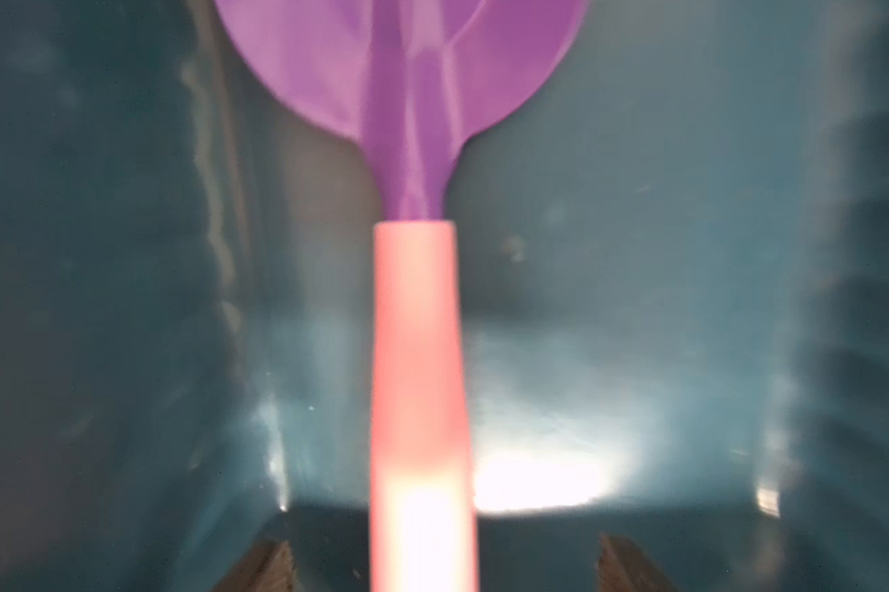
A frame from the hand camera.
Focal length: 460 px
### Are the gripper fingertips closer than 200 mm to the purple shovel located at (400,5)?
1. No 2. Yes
2

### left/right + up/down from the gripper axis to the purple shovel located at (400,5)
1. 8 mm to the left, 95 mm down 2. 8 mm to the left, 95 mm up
2

